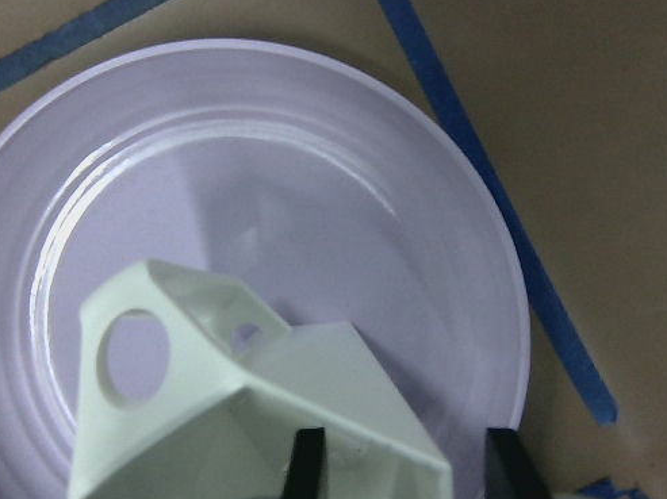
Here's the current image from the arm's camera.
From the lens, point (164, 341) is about 10.1in away.
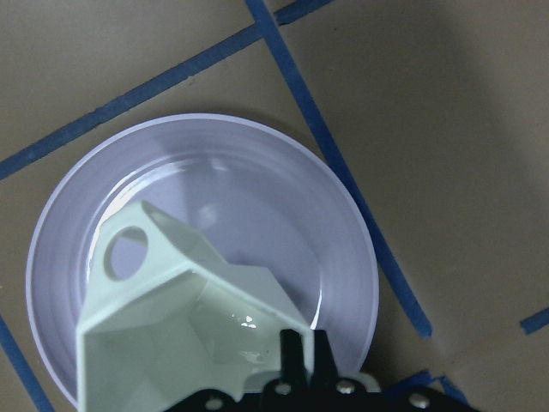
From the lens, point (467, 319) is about 9.7in away.
